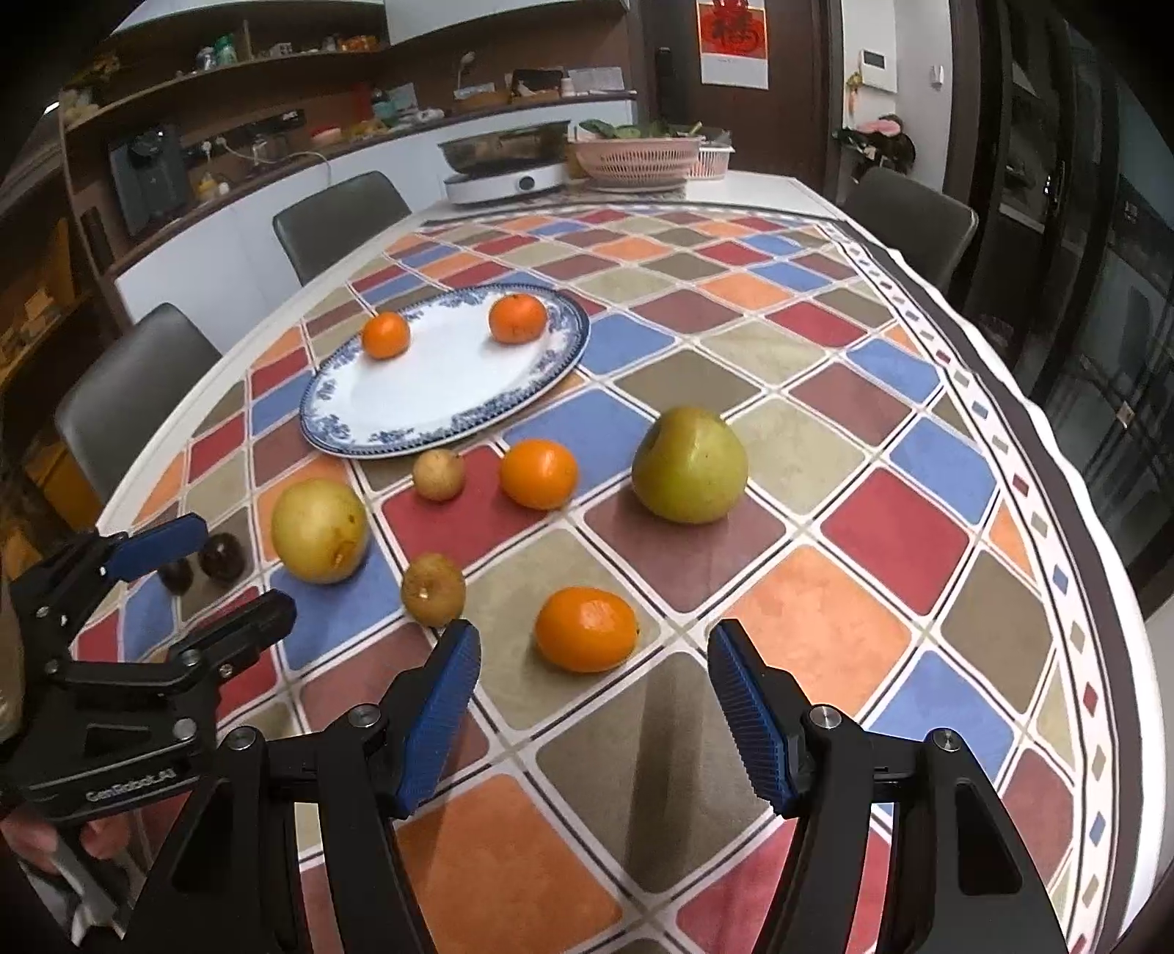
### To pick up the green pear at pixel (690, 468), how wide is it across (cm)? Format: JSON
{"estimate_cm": 4.6}

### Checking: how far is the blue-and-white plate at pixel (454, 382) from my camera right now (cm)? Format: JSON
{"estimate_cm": 28.4}

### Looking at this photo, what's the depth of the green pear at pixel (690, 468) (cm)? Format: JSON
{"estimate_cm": 16.8}

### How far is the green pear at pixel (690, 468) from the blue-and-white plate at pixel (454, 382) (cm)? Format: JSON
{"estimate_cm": 18.6}

